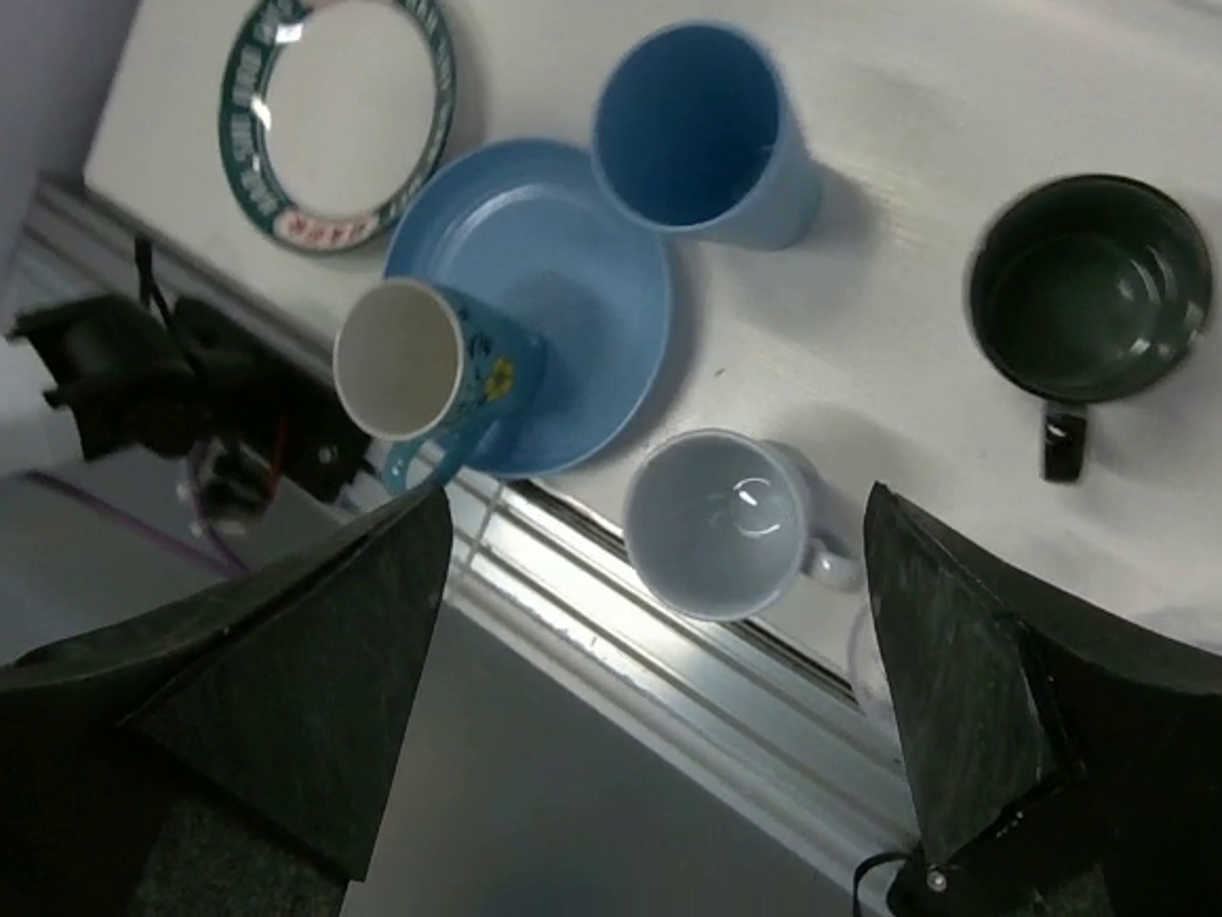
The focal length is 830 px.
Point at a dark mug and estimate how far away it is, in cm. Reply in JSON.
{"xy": [1090, 300], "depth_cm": 39.3}
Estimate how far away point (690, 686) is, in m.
0.478
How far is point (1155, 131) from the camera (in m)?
0.393
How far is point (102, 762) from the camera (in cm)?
6.1
